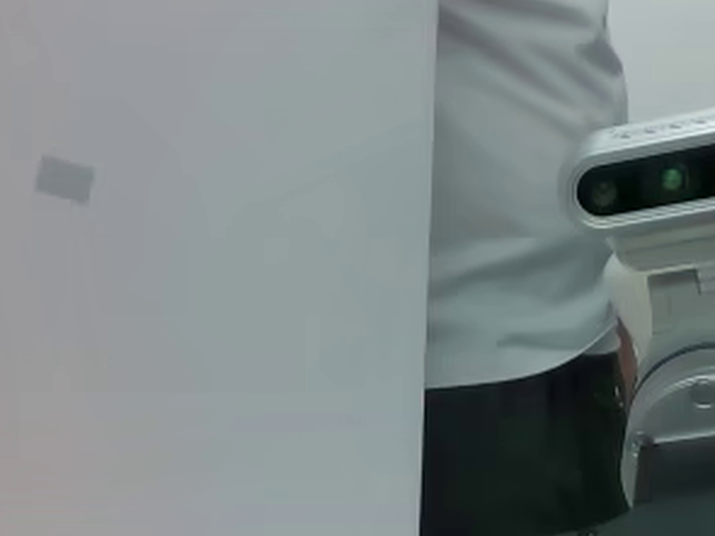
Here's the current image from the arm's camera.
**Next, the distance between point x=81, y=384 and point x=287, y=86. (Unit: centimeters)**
Estimated: 20.3 cm.

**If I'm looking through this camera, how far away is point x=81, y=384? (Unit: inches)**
About 32.9 in from the camera.

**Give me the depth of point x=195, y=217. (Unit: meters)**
About 0.824 m from the camera.

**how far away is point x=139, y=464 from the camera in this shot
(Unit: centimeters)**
That's 83.5 cm.

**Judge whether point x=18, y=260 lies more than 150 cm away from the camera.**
no

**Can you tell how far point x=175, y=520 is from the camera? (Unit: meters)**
Estimated at 0.835 m.

